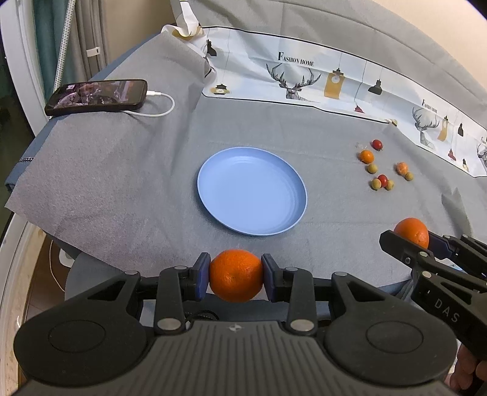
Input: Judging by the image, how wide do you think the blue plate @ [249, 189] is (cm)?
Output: Approximately 19.9 centimeters
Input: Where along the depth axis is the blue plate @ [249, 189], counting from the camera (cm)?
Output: Approximately 41.6 centimeters
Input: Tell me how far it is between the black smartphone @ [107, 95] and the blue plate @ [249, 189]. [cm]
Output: Approximately 29.2 centimeters
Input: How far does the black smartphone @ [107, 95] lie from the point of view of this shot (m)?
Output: Approximately 0.264 meters
